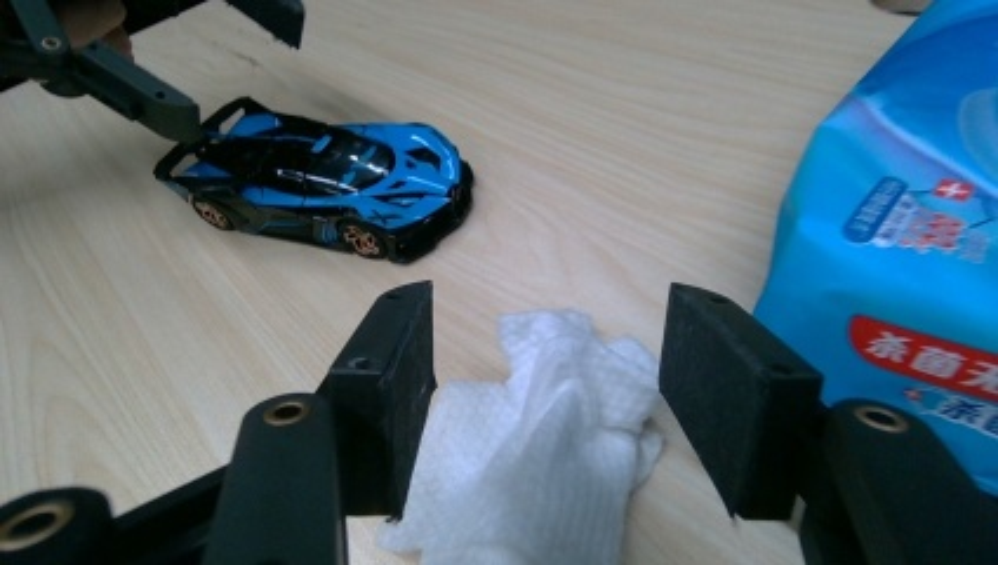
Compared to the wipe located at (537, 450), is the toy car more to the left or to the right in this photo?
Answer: left
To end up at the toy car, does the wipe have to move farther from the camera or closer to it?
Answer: farther
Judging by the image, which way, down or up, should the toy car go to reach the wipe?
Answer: down
